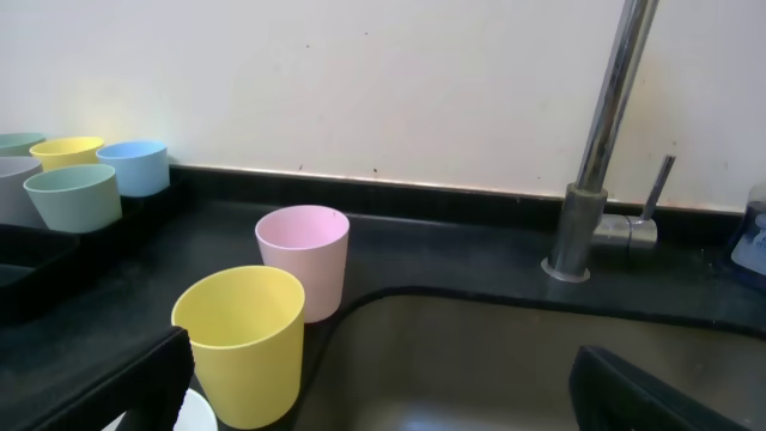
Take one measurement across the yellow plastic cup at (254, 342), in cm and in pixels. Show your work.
Actual span ≈ 9.9 cm
Endpoints: (221, 271), (287, 410)
Apparent span = √((287 − 221)² + (410 − 271)²) = 154 px
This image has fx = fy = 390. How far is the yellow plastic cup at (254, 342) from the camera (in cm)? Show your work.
Depth = focal length × actual span ÷ apparent span = 390 × 9.9 ÷ 154 = 25.1 cm
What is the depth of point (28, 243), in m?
0.387
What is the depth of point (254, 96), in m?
0.483
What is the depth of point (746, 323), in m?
0.343
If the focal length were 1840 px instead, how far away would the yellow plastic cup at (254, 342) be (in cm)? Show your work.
Depth = focal length × actual span ÷ apparent span = 1840 × 9.9 ÷ 154 = 118.3 cm
